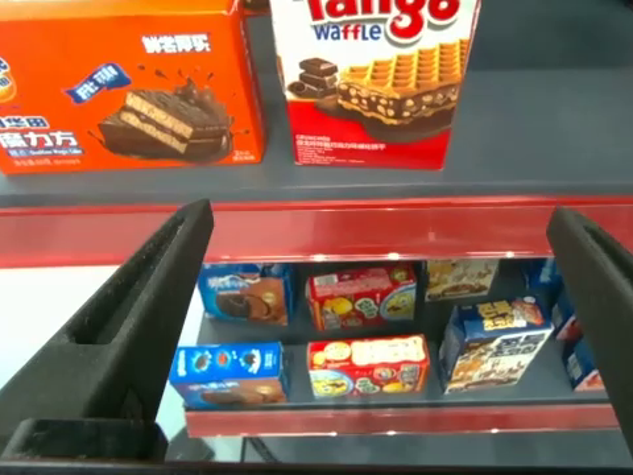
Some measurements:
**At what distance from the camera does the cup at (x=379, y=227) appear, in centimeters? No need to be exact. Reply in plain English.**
I don't see the cup anywhere in the frame.

**what depth is the orange box at (x=96, y=86) at
Give it in centimeters. No need to be exact. Reply in plain English.**
Measured from the camera, the orange box at (x=96, y=86) is 25 cm away.

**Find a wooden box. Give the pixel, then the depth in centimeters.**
I can't answer that: there isn't a wooden box in the photo.

